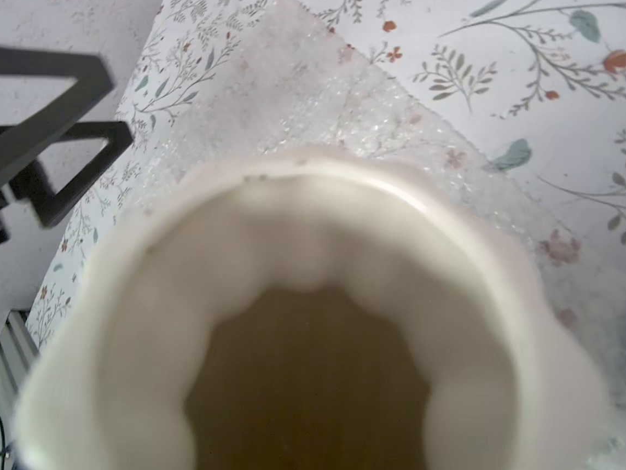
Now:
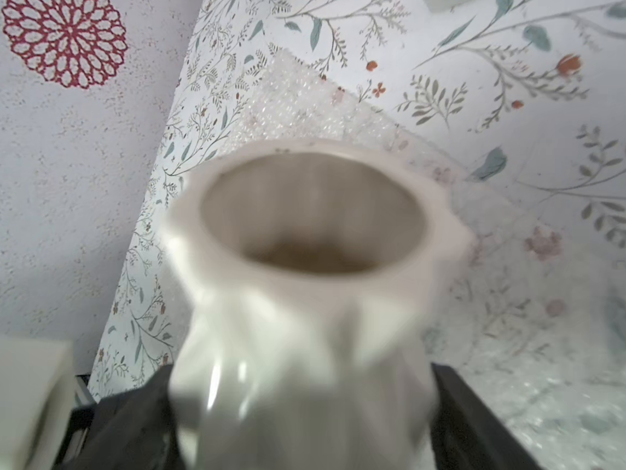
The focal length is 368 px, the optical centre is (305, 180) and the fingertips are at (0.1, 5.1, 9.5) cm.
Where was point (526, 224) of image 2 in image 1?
[544, 226]
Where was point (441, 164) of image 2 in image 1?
[456, 147]
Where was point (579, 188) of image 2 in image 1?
[609, 196]
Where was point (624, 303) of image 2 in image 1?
out of view
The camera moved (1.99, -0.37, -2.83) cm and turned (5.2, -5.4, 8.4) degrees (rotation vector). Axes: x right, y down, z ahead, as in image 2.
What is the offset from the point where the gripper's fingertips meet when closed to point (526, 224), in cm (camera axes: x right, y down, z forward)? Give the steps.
In image 1: (544, 226)
Lens distortion: small
Without the rotation = (544, 226) rotated by (-5.2, 5.4, -8.4) degrees = (607, 223)
Parallax in x = 607 - 526 = 81 px
Pixels from centre = 607 - 305 = 302 px
Depth = (focal length * move right - pixels from centre * move ahead) / parallax = (368 * 1.99 - 302 * (-2.83)) / 81 = (732.32 - (-854.66)) / 81 = 1586.98 / 81 = 19.6 cm
Right of the camera = (x - centre x) * depth / focal length = (526 - 305) * 19.6 / 368 = 11.8 cm
Down from the camera = (y - centre y) * depth / focal length = (224 - 180) * 19.6 / 368 = 2.3 cm
Offset = (right, down, depth) - fingertips = (11.8, 2.3, 19.6) - (0.1, 5.1, 9.5) = (11.7, -2.8, 10.1) cm
Would the fingertips close on that exact spot? no
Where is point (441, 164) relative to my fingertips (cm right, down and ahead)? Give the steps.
In image 1: (456, 147)
Lens distortion: small
Without the rotation = (456, 147) rotated by (-5.2, 5.4, -8.4) degrees = (493, 155)
Parallax in x = 493 - 441 = 52 px
Pixels from centre = 493 - 305 = 188 px
Depth = (focal length * move right - pixels from centre * move ahead) / parallax = (368 * 1.99 - 188 * (-2.83)) / 52 = (732.32 - (-532.04)) / 52 = 1264.36 / 52 = 24.3 cm
Right of the camera: about 9.0 cm
Down from the camera: about -0.9 cm
Offset = (right, down, depth) - fingertips = (9.0, -0.9, 24.3) - (0.1, 5.1, 9.5) = (8.9, -6.0, 14.8) cm
Would the fingertips close on that exact spot? no
